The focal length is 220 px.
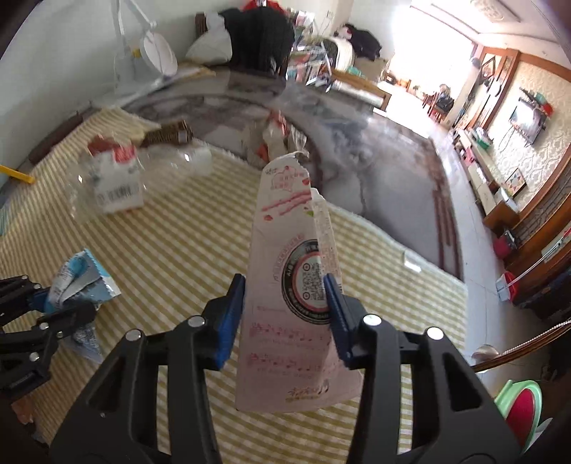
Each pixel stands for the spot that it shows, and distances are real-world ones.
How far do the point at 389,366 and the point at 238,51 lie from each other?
866mm

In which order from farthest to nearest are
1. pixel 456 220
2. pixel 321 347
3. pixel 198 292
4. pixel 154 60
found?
pixel 154 60, pixel 456 220, pixel 198 292, pixel 321 347

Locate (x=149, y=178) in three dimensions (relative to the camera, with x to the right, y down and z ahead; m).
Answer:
(-0.142, -0.048, 0.198)

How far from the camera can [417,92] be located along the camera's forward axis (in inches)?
136.99

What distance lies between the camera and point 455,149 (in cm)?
260.9

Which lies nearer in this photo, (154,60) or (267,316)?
(267,316)

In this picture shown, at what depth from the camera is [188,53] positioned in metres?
0.495

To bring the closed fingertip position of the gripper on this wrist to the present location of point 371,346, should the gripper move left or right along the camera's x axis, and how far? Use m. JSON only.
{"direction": "right", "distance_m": 0.030}

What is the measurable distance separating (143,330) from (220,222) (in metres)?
0.126

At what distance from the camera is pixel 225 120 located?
335mm

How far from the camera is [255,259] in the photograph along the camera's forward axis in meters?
0.115

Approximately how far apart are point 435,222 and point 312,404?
0.989 feet

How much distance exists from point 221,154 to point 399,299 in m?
0.276

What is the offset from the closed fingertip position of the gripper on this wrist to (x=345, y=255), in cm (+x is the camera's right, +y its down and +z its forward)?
(6.0, -0.6, 8.4)

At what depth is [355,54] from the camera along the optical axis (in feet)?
7.241

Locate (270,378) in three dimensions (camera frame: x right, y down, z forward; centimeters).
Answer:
(-0.7, 7.5, 8.8)

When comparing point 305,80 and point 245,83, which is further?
point 305,80

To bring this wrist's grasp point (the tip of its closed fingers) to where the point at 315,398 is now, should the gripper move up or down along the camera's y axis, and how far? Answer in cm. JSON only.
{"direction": "down", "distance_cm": 5.8}

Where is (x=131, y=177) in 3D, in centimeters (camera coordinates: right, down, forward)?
(-14.8, -4.5, 17.3)

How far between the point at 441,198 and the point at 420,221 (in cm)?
11.1

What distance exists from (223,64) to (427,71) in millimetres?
4827

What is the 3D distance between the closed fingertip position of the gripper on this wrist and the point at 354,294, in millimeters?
91

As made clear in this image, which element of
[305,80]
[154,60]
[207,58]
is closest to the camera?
[154,60]

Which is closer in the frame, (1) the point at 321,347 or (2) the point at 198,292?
(1) the point at 321,347

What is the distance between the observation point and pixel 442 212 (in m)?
0.295

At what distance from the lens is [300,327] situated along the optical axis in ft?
0.310

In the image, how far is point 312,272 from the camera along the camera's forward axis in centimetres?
10.5
